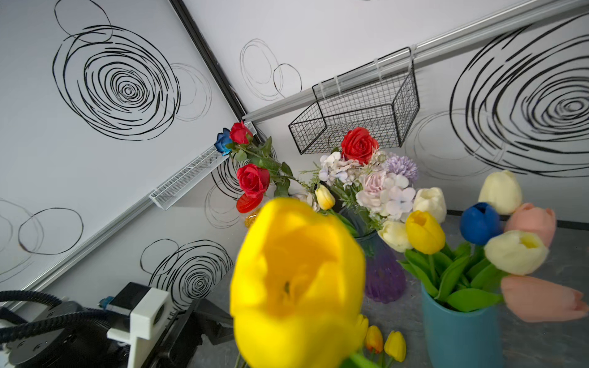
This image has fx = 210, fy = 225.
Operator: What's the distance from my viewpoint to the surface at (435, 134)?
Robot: 54.2 cm
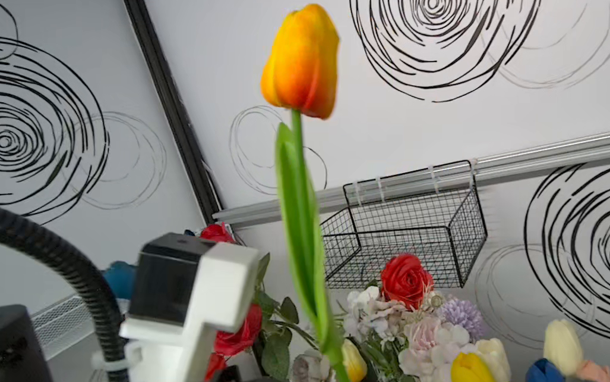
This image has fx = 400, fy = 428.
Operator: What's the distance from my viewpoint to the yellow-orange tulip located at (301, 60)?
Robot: 16.3 cm
